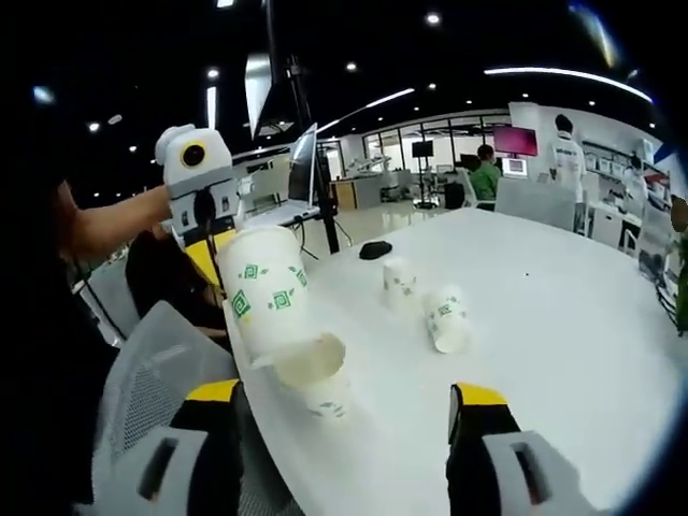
Input: The spot at pixel (264, 149) or the spot at pixel (486, 263), farther from camera?
Output: The spot at pixel (264, 149)
Input: What's the 3D distance the spot at pixel (429, 253) to the spot at pixel (486, 263)?
Output: 0.17 m
Input: Depth estimate for the spot at pixel (446, 113), please.
Output: 4.09 m
Input: Tell me how far into the scene the spot at pixel (382, 443) sits, measured from the camera.
Output: 0.19 m
Input: Which is closest to the camera between the spot at pixel (438, 138) and the spot at pixel (429, 253)?
Output: The spot at pixel (429, 253)
Input: In this picture, how far from the camera is the spot at pixel (251, 154)?
Output: 4.90 m
